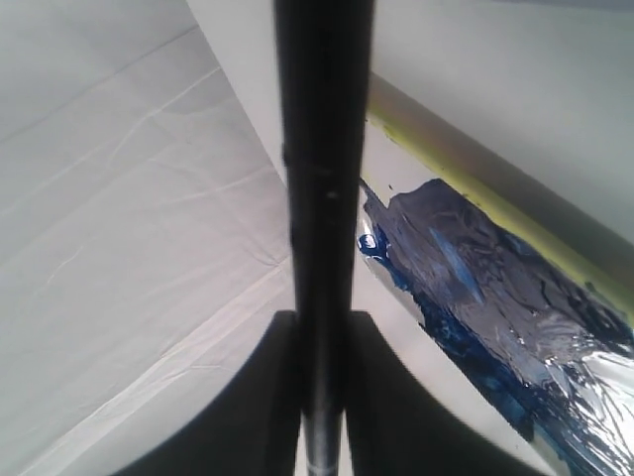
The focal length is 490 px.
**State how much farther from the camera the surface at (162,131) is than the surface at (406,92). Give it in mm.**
367 mm.

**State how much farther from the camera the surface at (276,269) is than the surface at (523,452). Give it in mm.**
411 mm.

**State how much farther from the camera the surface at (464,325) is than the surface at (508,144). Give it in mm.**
138 mm.

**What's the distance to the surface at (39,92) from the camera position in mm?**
465 mm.

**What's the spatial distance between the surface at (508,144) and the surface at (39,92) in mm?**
464 mm.

